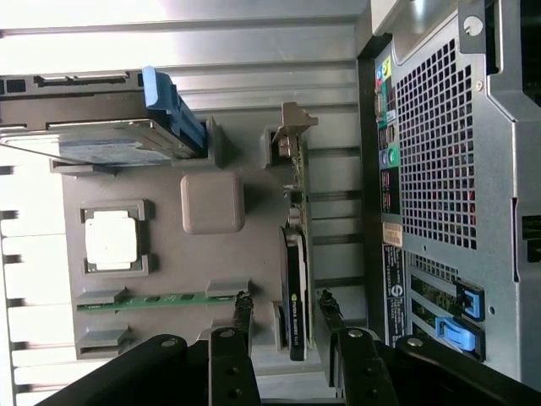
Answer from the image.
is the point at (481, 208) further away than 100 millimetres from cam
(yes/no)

Yes

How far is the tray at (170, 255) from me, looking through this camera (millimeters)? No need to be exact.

295

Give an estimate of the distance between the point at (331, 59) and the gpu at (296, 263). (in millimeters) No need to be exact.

192

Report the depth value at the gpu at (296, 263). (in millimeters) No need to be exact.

222

